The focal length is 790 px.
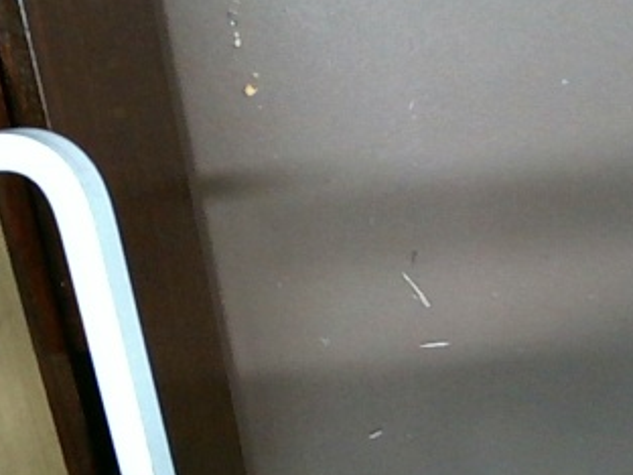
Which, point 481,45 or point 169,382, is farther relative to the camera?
point 481,45

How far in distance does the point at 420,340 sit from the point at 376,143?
0.264 ft

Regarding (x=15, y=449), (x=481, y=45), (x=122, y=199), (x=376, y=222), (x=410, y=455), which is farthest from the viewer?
(x=410, y=455)

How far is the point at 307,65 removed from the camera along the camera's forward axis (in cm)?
29.2

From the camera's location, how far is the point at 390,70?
0.289m

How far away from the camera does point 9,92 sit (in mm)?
191

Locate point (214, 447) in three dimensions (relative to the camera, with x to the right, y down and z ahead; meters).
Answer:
(-0.038, 0.078, 0.291)

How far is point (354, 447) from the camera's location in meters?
0.330

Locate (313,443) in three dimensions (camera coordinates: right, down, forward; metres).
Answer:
(-0.001, 0.087, 0.332)

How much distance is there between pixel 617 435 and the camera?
12.35 inches

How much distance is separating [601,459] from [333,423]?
109mm

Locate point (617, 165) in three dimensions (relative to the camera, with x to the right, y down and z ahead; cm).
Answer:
(10.9, -2.6, 28.7)

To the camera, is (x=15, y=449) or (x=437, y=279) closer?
(x=15, y=449)

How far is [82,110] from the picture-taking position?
0.216m

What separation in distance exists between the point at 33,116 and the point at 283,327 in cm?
15.4

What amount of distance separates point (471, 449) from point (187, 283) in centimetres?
13.6

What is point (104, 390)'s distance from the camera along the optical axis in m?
0.159

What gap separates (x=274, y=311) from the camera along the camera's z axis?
319mm

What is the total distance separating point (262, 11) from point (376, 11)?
42 mm

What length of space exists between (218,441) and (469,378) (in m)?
0.103

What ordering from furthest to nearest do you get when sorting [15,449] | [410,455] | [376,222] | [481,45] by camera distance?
[410,455] > [376,222] > [481,45] > [15,449]

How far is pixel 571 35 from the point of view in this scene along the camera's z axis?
0.911ft

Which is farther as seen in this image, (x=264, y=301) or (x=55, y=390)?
(x=264, y=301)
